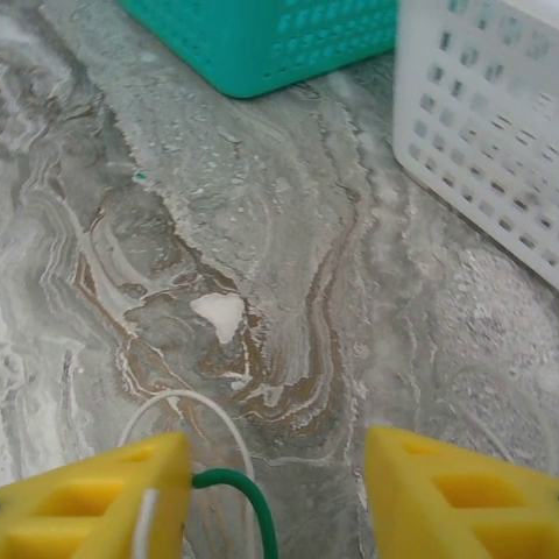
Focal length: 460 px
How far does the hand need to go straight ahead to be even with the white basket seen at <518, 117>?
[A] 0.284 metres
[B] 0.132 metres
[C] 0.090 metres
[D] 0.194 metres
C
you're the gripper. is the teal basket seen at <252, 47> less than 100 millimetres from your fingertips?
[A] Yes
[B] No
B
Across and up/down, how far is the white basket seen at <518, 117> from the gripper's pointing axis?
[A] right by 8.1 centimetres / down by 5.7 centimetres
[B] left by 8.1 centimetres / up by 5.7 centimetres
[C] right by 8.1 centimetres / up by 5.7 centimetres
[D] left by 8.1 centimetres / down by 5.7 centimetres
C
